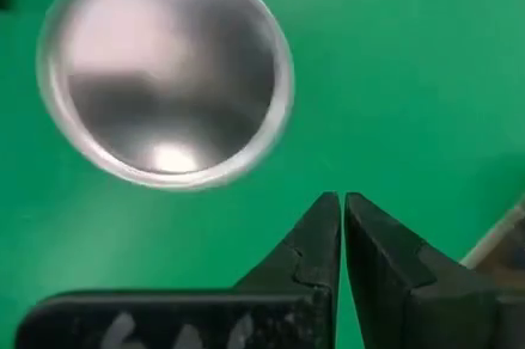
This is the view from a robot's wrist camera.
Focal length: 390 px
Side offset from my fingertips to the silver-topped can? Left 2.0 inches
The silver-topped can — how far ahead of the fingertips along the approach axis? Around 0.7 inches
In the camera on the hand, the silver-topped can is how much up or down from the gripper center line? Up 1.4 inches
